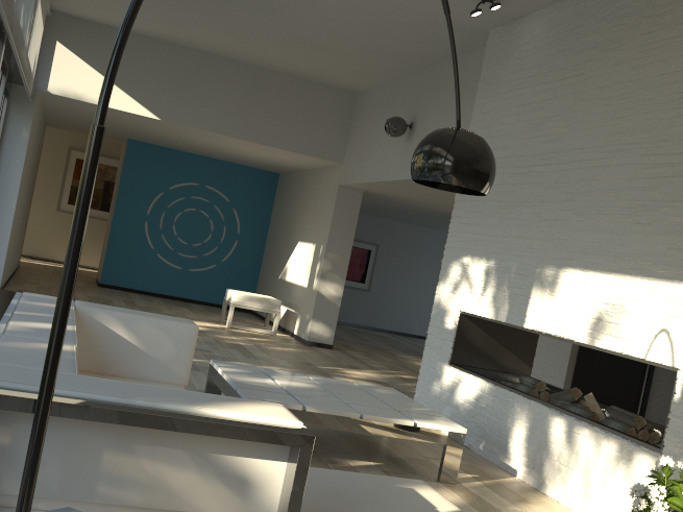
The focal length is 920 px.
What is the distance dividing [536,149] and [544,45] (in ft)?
2.50

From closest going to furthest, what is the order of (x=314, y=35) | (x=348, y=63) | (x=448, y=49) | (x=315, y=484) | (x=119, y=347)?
(x=315, y=484), (x=119, y=347), (x=448, y=49), (x=314, y=35), (x=348, y=63)

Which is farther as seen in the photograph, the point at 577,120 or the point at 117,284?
the point at 117,284

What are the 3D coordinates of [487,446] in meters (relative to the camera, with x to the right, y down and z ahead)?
(0.94, 1.23, 5.89)

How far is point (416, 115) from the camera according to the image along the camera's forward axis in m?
8.92

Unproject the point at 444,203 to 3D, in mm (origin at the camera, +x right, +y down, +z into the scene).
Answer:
(1194, -601, 10650)

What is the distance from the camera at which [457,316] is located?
6725 mm

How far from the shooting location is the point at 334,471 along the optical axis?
10.00 ft

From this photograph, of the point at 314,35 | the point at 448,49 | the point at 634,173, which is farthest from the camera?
the point at 314,35

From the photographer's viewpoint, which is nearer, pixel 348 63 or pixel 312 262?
pixel 348 63

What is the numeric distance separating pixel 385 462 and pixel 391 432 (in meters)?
0.42

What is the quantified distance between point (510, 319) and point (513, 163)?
44.6 inches

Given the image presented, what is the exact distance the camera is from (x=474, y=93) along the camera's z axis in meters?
7.65

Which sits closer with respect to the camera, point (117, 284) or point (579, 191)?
point (579, 191)

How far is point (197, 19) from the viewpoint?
9015 mm

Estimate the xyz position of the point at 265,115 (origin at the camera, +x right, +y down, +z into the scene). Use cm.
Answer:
(-87, -161, 1078)

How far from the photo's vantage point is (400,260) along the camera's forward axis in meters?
16.1

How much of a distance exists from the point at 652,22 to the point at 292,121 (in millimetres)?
6248

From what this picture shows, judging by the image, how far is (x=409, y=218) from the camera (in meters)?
14.7

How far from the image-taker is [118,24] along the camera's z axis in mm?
10061

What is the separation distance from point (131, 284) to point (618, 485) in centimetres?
1036

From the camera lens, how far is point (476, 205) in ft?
22.3

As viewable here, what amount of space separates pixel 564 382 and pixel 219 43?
197 inches
